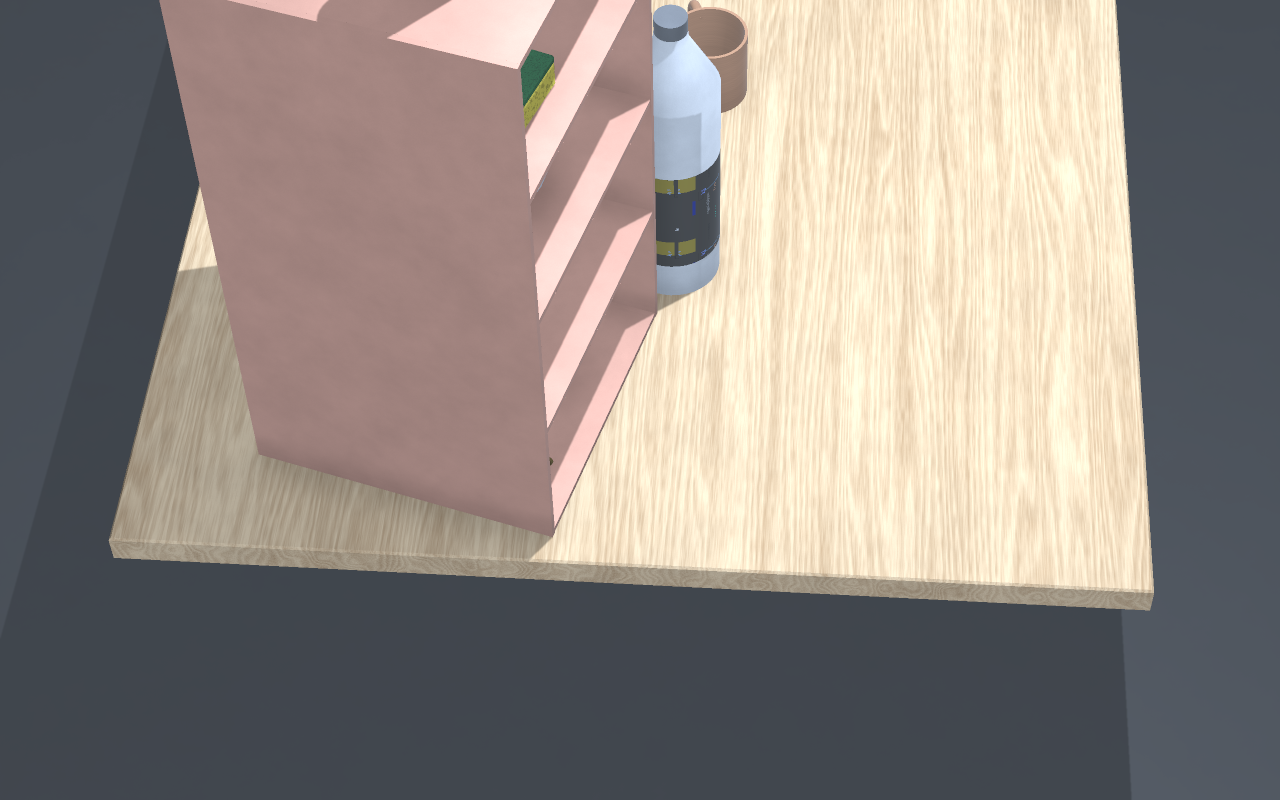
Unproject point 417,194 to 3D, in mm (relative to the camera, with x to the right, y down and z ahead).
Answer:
(-169, -156, 1927)

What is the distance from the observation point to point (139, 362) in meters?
3.22

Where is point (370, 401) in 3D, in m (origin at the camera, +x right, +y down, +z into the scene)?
(-0.229, 0.001, 2.157)

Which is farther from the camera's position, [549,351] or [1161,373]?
[1161,373]

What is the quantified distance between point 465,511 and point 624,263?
25.9cm

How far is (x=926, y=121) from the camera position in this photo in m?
2.53

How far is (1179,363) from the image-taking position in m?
3.19

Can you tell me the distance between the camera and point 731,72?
2.51 metres

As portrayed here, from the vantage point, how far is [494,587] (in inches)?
117.74

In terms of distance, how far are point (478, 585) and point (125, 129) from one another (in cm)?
92.5

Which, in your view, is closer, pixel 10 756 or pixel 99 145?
pixel 10 756

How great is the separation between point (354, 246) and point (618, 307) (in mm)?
428

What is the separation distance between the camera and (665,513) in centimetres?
223.1

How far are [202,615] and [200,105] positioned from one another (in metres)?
1.16

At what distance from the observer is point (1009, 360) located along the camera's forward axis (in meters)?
2.33

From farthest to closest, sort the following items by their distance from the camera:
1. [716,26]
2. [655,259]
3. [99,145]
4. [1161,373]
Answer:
[99,145]
[1161,373]
[716,26]
[655,259]

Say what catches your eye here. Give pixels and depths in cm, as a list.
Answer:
- bottle [685, 156]: 225.1 cm

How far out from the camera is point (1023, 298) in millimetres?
2382
